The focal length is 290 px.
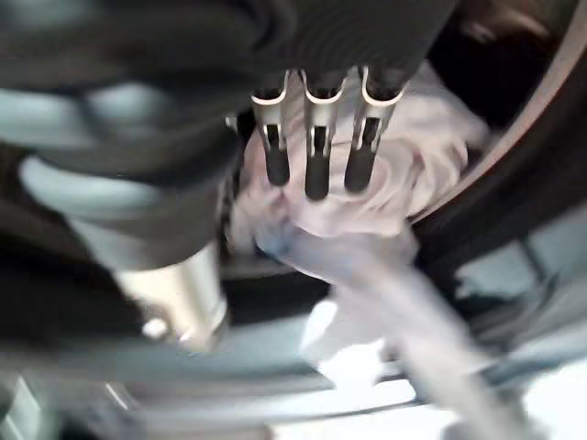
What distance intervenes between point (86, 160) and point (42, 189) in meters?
0.022

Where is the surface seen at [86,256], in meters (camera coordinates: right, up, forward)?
(-0.156, -0.018, 0.235)

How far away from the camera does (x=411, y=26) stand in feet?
0.203

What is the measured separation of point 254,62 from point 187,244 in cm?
8.6

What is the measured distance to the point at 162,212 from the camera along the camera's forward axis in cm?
10.0

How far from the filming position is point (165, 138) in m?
0.072

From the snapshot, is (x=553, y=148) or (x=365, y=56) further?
(x=553, y=148)

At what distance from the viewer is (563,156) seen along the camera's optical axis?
185 mm

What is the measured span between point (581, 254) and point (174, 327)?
0.940ft

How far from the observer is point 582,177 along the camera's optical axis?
7.24 inches

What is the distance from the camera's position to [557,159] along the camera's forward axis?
18.8 cm

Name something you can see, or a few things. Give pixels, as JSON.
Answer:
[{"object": "pale clothes", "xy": [404, 175]}]

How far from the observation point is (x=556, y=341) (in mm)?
239

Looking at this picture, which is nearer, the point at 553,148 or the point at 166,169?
the point at 166,169

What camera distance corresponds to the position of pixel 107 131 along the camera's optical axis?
0.064 metres

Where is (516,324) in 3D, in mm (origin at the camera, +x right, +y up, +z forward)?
(198, -75, 242)

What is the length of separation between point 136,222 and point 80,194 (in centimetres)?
1.9

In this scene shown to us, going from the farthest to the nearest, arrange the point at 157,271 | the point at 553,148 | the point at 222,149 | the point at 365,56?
the point at 553,148 → the point at 157,271 → the point at 222,149 → the point at 365,56
